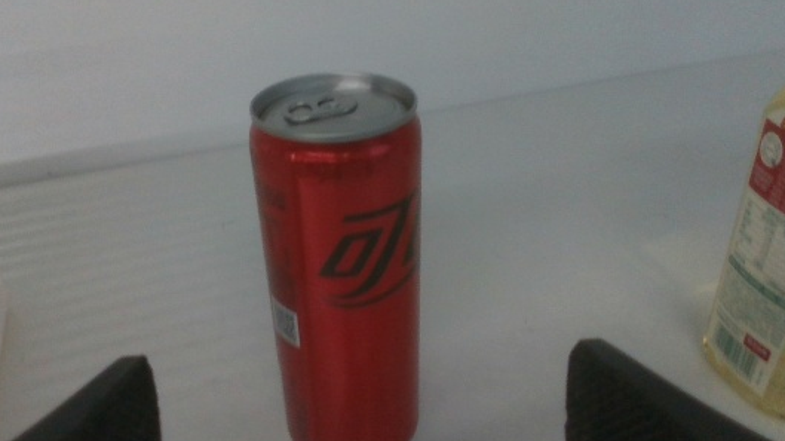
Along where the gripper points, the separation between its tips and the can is 0.091 meters.
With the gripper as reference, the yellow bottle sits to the right.
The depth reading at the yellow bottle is 0.275 meters.
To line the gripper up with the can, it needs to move 0.006 meters left.
